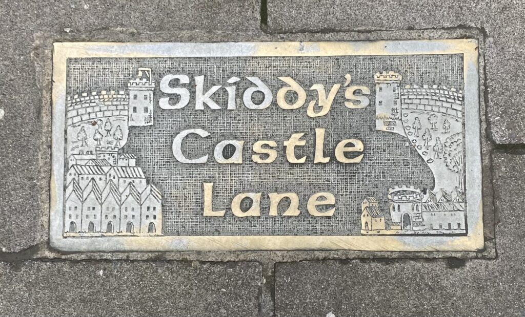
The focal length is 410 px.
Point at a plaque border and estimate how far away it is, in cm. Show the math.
Location: (273, 240)
Edge pixels: (52, 152), (478, 146)
Span in the image = √((478 − 52)² + (152 − 146)²) = 426 px
Physical span ≈ 39.5 cm
Depth = focal length × physical span / span in the image = 410 × 39.5 / 426 = 38.0 cm
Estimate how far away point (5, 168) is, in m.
0.381
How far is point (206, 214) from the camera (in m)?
0.382
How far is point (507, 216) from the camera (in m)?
0.375
